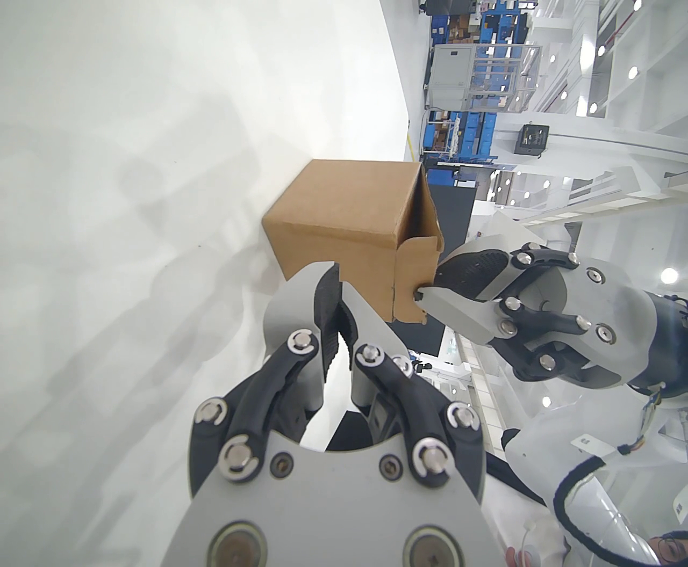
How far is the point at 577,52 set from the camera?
18.000ft

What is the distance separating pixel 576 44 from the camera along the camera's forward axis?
5400 mm

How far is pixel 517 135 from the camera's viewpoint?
6510mm

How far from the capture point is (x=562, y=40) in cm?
551.3

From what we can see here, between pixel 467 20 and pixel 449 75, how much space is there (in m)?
2.906

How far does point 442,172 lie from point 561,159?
310.8cm

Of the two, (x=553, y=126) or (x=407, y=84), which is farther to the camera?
(x=553, y=126)

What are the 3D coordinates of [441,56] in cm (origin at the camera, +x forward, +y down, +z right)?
(478.3, -456.5, 209.1)

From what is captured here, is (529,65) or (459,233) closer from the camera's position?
(459,233)

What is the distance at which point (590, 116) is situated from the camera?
20.189 ft

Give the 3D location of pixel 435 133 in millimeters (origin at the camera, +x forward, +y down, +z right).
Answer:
(6566, -4007, 2617)

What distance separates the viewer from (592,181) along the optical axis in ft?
22.065

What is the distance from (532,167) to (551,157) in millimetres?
481

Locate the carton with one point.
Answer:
(344, 215)

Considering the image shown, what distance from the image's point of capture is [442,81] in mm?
4966

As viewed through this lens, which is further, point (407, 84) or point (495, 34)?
point (495, 34)

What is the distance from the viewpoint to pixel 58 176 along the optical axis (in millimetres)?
67

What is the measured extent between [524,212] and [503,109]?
359.7cm
